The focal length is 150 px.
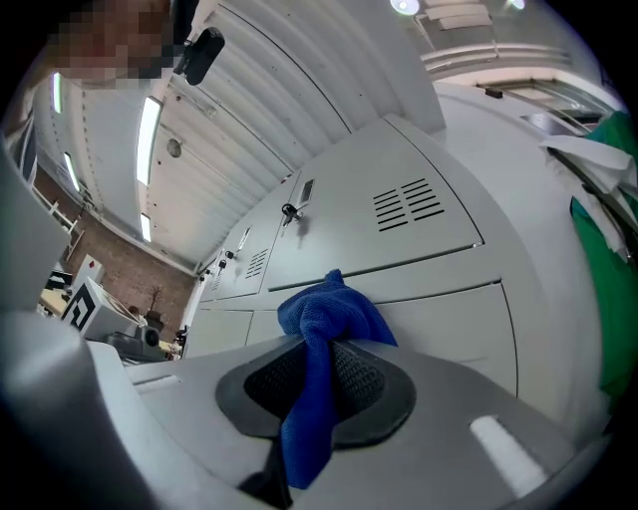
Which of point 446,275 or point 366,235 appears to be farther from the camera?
point 366,235

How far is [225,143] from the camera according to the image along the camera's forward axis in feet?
3.985

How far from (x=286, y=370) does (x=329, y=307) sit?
0.048m

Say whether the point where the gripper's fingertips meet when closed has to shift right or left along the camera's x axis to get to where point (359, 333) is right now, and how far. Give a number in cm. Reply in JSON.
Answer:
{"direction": "right", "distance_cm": 3.5}

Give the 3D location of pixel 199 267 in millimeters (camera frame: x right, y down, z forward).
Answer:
(-3584, 286, 3818)

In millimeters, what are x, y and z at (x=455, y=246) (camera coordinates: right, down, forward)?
(107, -9, 95)

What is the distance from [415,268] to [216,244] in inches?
142.05

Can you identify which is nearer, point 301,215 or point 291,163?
point 301,215

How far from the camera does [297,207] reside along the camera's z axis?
0.995 feet

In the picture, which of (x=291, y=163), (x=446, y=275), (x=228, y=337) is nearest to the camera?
(x=446, y=275)

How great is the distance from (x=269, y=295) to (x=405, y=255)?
190mm

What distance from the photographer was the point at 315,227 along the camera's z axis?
0.748 feet

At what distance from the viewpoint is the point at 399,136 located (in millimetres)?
212

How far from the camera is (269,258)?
0.281 meters

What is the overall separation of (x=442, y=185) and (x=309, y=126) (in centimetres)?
150.2

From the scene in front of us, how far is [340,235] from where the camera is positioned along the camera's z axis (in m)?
0.184

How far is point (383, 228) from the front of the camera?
148 millimetres

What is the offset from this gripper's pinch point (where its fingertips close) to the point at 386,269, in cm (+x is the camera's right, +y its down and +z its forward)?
(6.6, -4.3, 2.0)

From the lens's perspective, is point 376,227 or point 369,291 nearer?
point 369,291

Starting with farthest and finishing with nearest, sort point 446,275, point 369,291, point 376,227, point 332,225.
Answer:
point 332,225 > point 376,227 > point 369,291 > point 446,275

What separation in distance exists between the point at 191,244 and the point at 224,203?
1.938 metres

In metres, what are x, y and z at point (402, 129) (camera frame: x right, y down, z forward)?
(0.161, -0.249, 0.218)

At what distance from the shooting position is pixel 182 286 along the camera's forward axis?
3.428 metres

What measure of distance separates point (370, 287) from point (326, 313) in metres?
0.051

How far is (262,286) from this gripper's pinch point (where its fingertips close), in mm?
166

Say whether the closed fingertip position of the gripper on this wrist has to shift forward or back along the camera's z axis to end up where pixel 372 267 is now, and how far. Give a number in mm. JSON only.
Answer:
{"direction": "forward", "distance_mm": 29}

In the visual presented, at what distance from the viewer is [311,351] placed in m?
0.091
